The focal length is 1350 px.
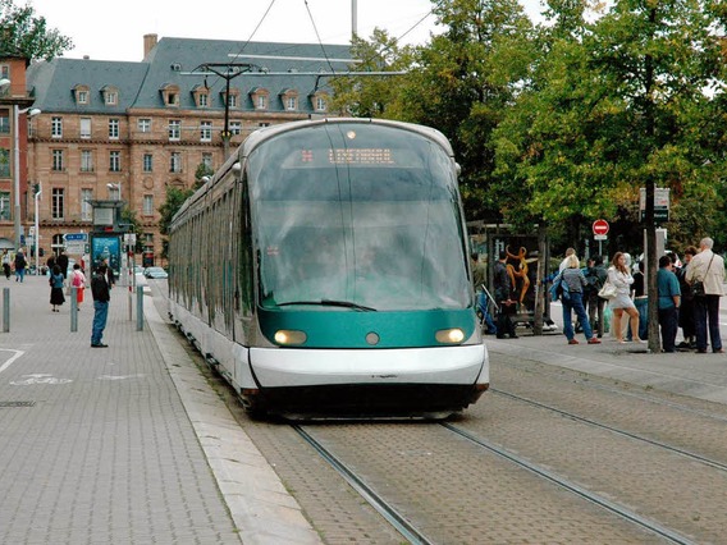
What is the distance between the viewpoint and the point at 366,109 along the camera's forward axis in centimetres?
5231

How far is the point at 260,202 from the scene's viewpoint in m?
13.7

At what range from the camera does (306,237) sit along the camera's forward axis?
1357cm

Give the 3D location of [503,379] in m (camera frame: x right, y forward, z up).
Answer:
(2.02, 19.43, -1.54)

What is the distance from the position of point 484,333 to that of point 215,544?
2484 centimetres

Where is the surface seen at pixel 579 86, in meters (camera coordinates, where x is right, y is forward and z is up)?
(3.54, 22.10, 3.05)

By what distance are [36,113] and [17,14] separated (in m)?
21.5

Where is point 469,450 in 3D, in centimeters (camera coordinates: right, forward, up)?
(90, 1154, -153)

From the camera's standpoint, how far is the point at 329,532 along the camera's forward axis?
7788 millimetres

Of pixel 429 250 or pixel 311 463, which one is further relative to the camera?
pixel 429 250

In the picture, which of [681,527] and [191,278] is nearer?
[681,527]

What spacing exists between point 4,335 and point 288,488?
23.0 m

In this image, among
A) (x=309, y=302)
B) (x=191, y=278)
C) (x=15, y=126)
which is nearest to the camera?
(x=309, y=302)

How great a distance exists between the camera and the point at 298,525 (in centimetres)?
771

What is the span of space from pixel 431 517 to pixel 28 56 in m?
33.1

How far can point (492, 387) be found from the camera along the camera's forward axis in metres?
18.0

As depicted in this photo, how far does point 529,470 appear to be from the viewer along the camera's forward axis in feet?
33.8

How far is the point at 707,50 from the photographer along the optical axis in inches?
839

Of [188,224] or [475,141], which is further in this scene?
[475,141]

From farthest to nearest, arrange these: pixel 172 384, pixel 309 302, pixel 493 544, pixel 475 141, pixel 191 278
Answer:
pixel 475 141
pixel 191 278
pixel 172 384
pixel 309 302
pixel 493 544

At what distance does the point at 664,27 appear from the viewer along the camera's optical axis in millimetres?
21716

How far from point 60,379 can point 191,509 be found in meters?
11.5

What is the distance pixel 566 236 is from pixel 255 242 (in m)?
63.2
